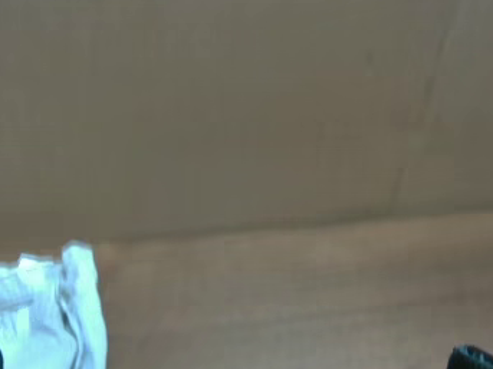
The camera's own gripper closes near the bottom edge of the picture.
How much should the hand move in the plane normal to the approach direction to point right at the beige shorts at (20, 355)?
0.208 m to the left / 0.277 m down
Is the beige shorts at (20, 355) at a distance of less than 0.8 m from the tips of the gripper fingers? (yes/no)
Yes
